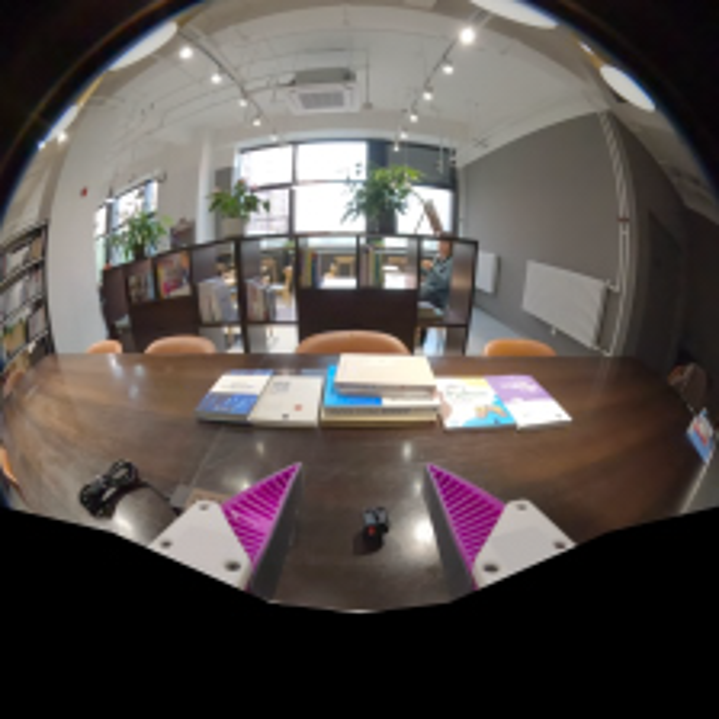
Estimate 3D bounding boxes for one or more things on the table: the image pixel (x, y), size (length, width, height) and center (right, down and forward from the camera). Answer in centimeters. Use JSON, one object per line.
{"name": "small black object", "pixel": [373, 521], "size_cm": [3.6, 3.3, 5.4], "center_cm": [2.2, 25.1, 36.1]}

